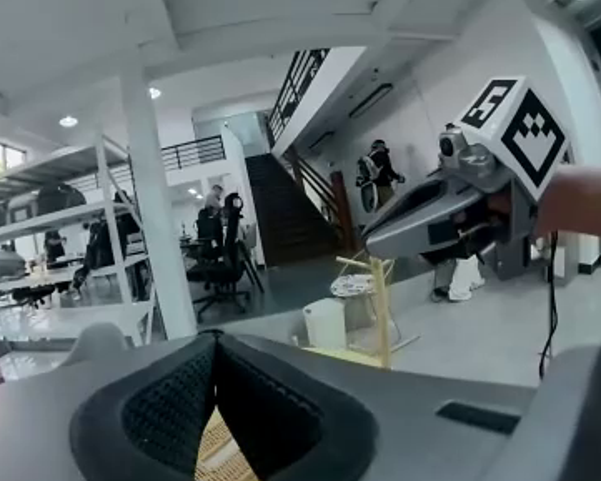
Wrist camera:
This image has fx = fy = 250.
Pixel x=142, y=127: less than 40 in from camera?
no
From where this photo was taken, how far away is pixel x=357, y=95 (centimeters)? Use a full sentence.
Measured from the camera, pixel x=357, y=95 is 417.8 cm away.
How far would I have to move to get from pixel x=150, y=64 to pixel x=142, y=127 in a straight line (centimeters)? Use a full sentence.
The distance from pixel x=150, y=64 to pixel x=142, y=127 is 60.9 cm.
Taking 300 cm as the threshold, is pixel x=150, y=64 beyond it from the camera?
no
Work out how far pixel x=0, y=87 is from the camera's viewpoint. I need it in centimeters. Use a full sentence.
The estimated depth of pixel x=0, y=87 from the camera is 93.9 cm.
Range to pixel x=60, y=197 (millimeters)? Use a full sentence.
The estimated depth of pixel x=60, y=197 from the camera is 1198 mm.
